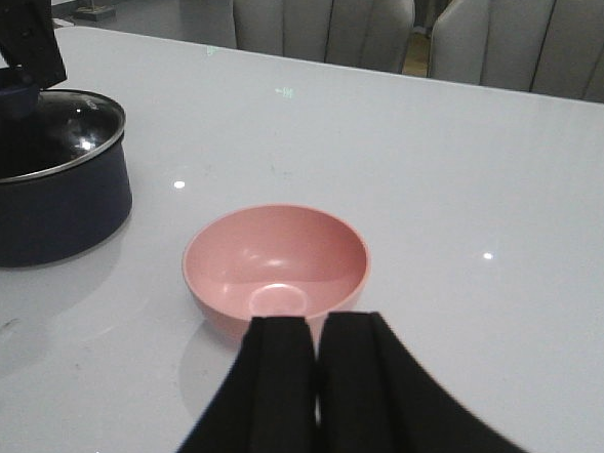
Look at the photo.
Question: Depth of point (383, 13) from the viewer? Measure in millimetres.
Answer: About 1201 millimetres from the camera.

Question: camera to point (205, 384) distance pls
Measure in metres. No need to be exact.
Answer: 0.35 metres or so.

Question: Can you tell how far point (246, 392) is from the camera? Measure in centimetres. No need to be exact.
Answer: I'd estimate 8 centimetres.

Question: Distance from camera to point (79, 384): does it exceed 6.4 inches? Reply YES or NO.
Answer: YES.

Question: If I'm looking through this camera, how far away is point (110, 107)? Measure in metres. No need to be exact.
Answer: About 0.48 metres.

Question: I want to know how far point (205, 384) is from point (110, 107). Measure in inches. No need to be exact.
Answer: Just about 11 inches.

